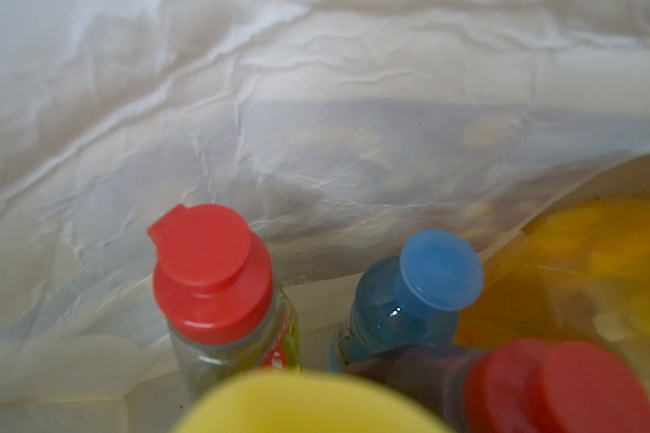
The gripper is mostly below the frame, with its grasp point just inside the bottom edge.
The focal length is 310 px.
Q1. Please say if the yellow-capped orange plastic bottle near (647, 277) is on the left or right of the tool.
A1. Right.

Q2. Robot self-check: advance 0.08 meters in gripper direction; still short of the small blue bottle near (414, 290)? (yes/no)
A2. No.

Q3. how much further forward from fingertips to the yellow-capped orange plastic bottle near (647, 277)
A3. About 2.3 centimeters.

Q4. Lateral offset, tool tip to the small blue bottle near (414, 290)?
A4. Right 3.8 centimeters.

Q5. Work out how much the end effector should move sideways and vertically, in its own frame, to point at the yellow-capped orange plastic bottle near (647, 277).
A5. Right 10.6 centimeters, then up 3.6 centimeters.

